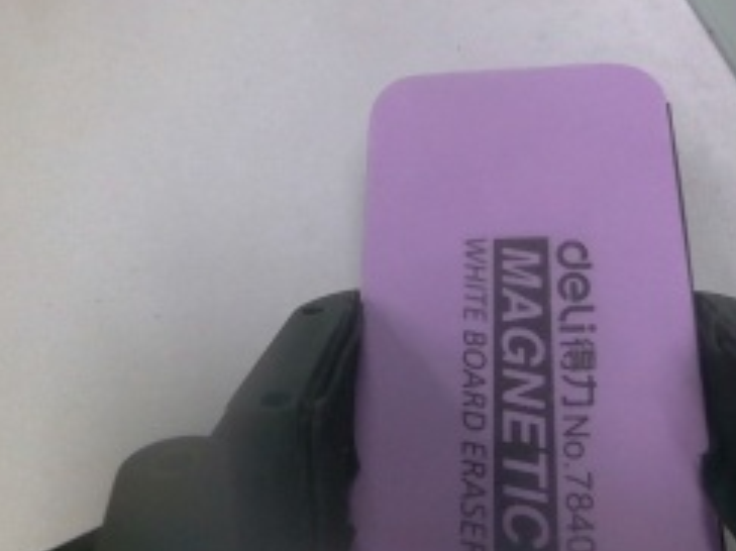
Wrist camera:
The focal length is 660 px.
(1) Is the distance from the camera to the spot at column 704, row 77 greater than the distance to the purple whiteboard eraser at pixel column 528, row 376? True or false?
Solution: true
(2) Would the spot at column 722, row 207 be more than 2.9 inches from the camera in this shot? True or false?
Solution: true
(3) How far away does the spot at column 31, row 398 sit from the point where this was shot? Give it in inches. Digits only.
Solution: 5.7
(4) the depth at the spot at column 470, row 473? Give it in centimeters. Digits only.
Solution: 7.9
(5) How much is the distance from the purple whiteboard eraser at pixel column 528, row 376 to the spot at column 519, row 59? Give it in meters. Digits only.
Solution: 0.092
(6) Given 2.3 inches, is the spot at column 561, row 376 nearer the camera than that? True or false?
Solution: false
